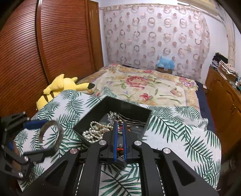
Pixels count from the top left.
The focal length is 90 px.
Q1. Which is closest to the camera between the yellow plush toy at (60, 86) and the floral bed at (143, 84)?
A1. The yellow plush toy is nearer the lens.

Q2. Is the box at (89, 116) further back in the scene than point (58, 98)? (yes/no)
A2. No

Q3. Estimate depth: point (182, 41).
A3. 119.2 centimetres from the camera.

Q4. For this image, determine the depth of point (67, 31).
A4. That's 69.8 centimetres.

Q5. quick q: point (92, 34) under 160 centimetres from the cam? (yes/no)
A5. Yes

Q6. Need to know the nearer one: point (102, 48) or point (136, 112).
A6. That would be point (136, 112).

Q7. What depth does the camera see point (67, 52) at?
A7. 83.5 centimetres or so.

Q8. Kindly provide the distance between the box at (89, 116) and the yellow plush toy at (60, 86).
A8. Approximately 56.3 centimetres.

